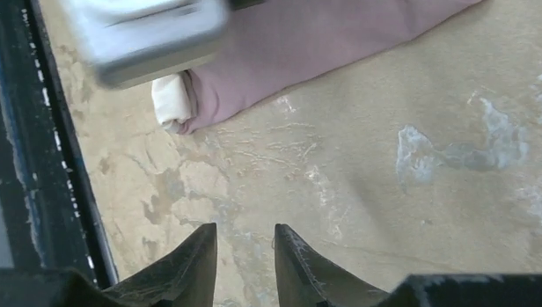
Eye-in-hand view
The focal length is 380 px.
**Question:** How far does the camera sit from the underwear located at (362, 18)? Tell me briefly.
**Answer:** The camera is 8.2 inches from the underwear located at (362, 18).

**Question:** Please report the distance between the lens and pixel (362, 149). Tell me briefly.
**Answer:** About 8.4 inches.

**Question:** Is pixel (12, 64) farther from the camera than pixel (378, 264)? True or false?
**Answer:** True.

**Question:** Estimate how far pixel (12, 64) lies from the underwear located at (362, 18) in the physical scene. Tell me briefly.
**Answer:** Roughly 13.9 inches.

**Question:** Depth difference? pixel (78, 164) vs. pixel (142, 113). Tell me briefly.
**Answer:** 1.9 inches more distance.

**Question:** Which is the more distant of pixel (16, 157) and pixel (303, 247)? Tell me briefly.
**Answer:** pixel (16, 157)

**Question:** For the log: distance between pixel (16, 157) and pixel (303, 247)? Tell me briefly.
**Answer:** Roughly 14.2 inches in a straight line.

